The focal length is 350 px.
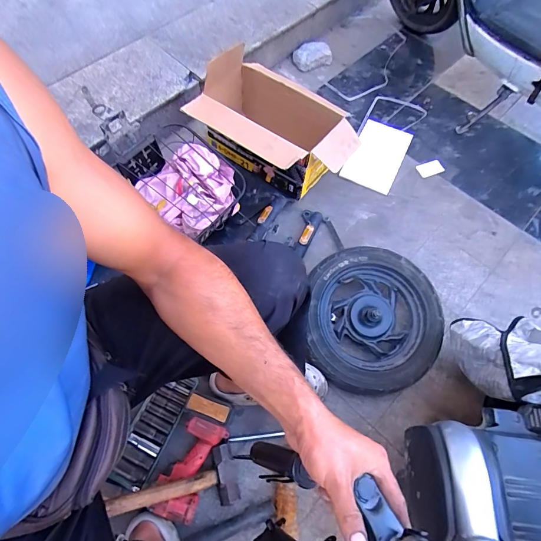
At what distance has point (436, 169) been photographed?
4.068 ft

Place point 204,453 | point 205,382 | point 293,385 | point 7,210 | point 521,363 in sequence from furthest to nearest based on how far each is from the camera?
point 205,382 → point 204,453 → point 521,363 → point 293,385 → point 7,210

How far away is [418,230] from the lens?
1.12 m

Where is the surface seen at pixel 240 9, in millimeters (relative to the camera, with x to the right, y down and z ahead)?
(-112, -980, 1317)

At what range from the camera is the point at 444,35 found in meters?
1.51

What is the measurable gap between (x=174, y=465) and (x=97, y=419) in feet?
1.44

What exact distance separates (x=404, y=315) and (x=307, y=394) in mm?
712

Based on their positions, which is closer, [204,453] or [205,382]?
[204,453]

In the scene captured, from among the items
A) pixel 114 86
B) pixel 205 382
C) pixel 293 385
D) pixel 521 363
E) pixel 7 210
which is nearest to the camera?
pixel 7 210

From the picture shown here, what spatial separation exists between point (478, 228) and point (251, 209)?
737 mm

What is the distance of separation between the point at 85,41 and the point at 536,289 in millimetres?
1728

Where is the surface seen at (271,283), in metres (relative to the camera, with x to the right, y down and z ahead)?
(0.001, 0.017, 0.454)

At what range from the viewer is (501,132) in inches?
53.66

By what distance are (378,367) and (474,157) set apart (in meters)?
0.89

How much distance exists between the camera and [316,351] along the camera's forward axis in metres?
0.85

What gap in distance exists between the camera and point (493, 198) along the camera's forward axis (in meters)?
1.26

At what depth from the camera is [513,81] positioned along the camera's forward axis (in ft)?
4.12

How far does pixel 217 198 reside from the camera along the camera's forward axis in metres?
0.96

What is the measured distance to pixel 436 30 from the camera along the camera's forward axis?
153.7 cm

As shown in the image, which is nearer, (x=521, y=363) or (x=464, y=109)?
(x=521, y=363)

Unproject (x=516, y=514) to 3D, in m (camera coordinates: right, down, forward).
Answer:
(0.316, 0.313, 0.452)

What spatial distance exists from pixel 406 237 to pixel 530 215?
18.37 inches

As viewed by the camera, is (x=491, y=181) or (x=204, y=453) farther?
(x=491, y=181)
